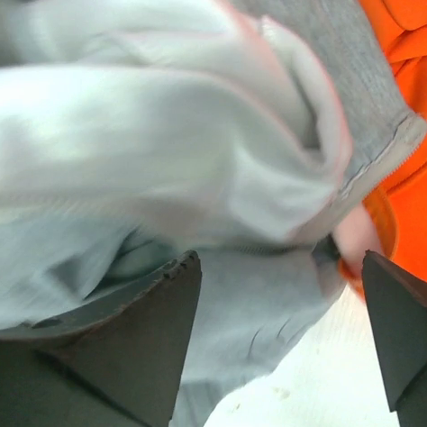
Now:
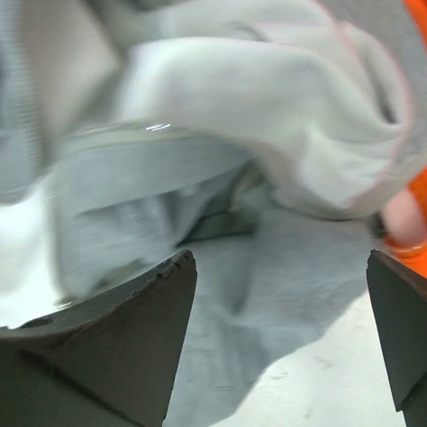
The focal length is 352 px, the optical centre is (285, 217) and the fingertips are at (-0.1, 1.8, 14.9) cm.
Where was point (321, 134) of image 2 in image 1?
[247, 161]
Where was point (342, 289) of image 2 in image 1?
[290, 323]
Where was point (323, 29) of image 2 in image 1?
[225, 38]
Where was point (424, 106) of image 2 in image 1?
[377, 109]
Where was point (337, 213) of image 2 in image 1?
[279, 245]
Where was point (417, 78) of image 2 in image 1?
[366, 77]
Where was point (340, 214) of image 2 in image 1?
[282, 246]
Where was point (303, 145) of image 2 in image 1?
[227, 179]
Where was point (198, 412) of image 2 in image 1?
out of view
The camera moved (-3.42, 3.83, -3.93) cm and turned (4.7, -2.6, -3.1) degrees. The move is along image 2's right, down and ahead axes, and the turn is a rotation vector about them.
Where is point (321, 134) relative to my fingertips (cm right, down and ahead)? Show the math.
Same point in image 1: (247, 161)
Lens distortion: small
Without the rotation = (247, 161) rotated by (-4.7, 2.6, 3.1) degrees = (266, 189)
Shift in x = 266 − 321 = -55 px
Pixels from centre = 266 − 285 = -19 px
Depth = (focal length × move right − pixels from centre × move ahead) ÷ shift = (352 × (-3.42) − (-19) × (-3.93)) ÷ (-55) = (-1203.84 − 74.67) ÷ (-55) = -1278.51 ÷ (-55) = 23.2 cm
Right of the camera = (x − centre x) × depth ÷ focal length = (321 − 285) × 23.2 ÷ 352 = 2.4 cm
Down from the camera = (y − centre y) × depth ÷ focal length = (134 − 217) × 23.2 ÷ 352 = -5.5 cm
From the fingertips = (right, down, depth) − fingertips = (2.4, -5.5, 23.2) − (-0.1, 1.8, 14.9) = (2.5, -7.3, 8.3) cm
Between the fingers? no
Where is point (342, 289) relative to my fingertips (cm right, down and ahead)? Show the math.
Same point in image 1: (290, 323)
Lens distortion: small
Without the rotation = (290, 323) rotated by (-4.7, 2.6, 3.1) degrees = (300, 356)
Shift in y = 356 − 289 = 67 px
Pixels from centre = 356 − 217 = 139 px
Depth = (focal length × move down − pixels from centre × move ahead) ÷ shift = (352 × 3.83 − 139 × (-3.93)) ÷ 67 = (1348.16 − (-546.27)) ÷ 67 = 1894.43 ÷ 67 = 28.3 cm
Right of the camera = (x − centre x) × depth ÷ focal length = (342 − 285) × 28.3 ÷ 352 = 4.6 cm
Down from the camera = (y − centre y) × depth ÷ focal length = (289 − 217) × 28.3 ÷ 352 = 5.8 cm
From the fingertips = (right, down, depth) − fingertips = (4.6, 5.8, 28.3) − (-0.1, 1.8, 14.9) = (4.7, 4.0, 13.4) cm
Between the fingers? no
